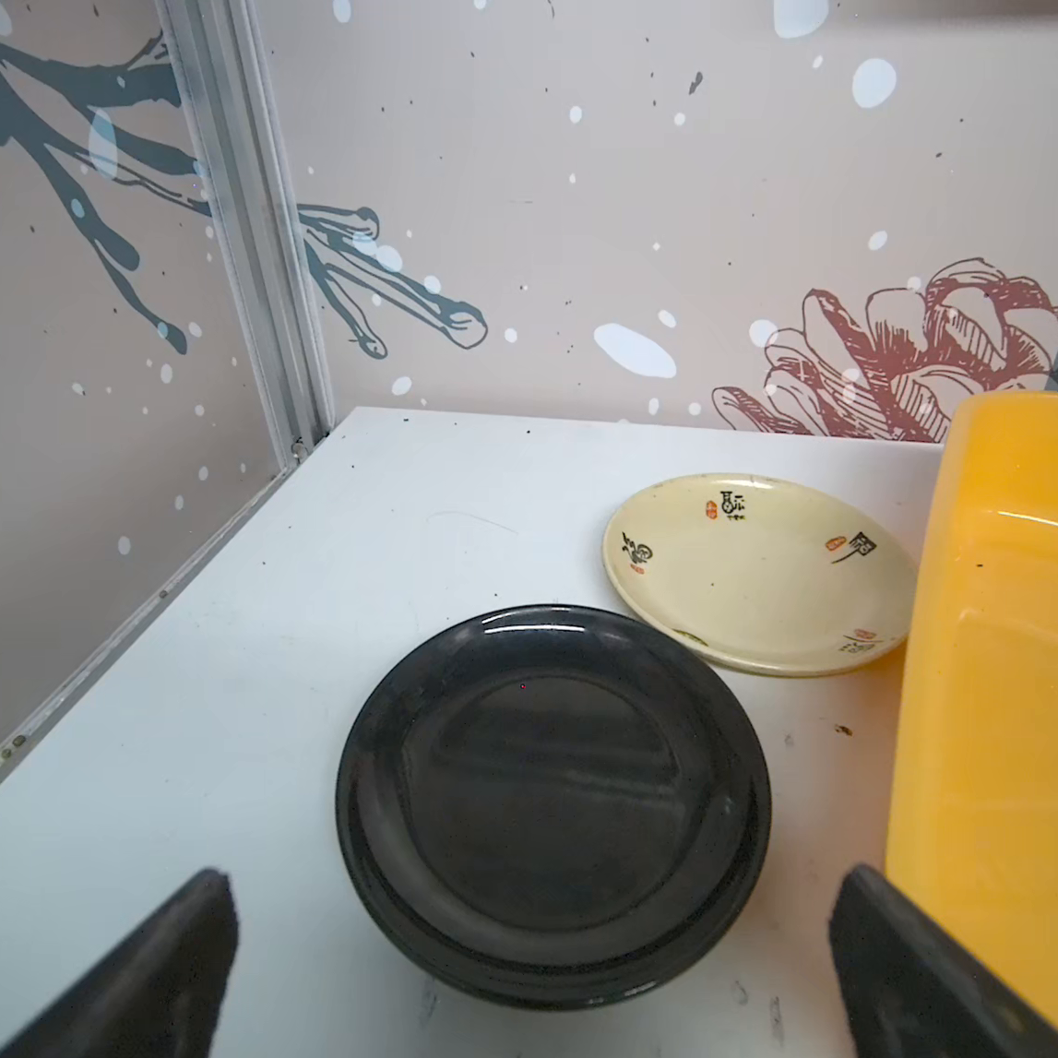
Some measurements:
Is the glossy black plate at pixel x=554, y=793 too big across to fit between gripper fingers set to 20 cm?

No.

answer left or right: which way must the small cream plate at pixel x=745, y=563 move to be horizontally centred in the image?

left

Measured from the camera, is the small cream plate at pixel x=745, y=563 farther or closer than the glossy black plate at pixel x=554, y=793?

farther

Which horizontal direction does the small cream plate at pixel x=745, y=563 take toward the glossy black plate at pixel x=554, y=793 in this image, right or left?

left

Determine whether the glossy black plate at pixel x=554, y=793 is down or up from the small cream plate at pixel x=745, y=563 in the image.

down

